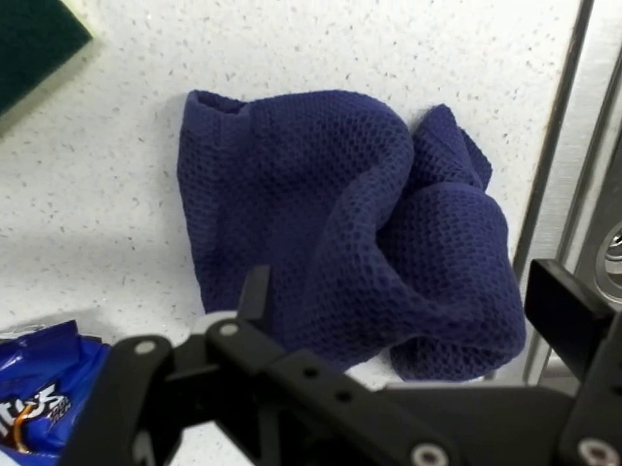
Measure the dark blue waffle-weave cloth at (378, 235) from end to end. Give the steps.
True size: about 15.7 cm
Edge pixels: (189, 236), (507, 235)
Apparent size = sqrt((507 - 189)^2 + (236 - 235)^2) = 318 px
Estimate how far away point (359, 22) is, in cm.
24.1
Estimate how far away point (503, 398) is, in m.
0.090
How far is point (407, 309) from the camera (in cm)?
15.6
